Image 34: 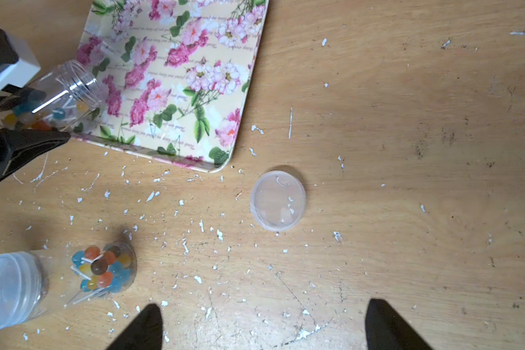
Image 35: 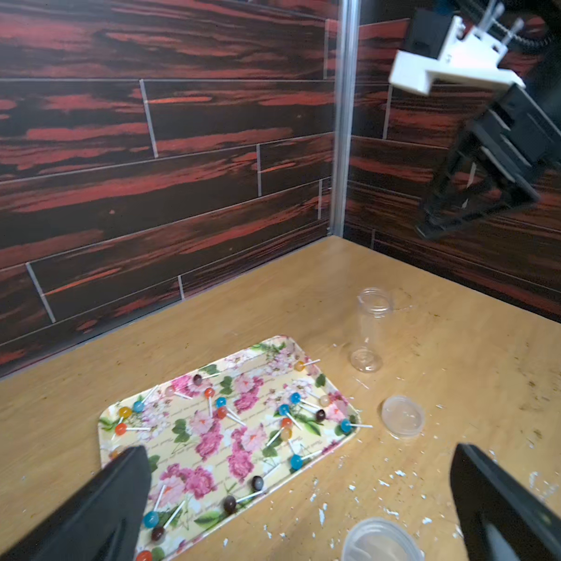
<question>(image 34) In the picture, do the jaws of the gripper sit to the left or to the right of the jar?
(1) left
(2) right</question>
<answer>2</answer>
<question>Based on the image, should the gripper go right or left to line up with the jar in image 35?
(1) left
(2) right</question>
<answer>2</answer>
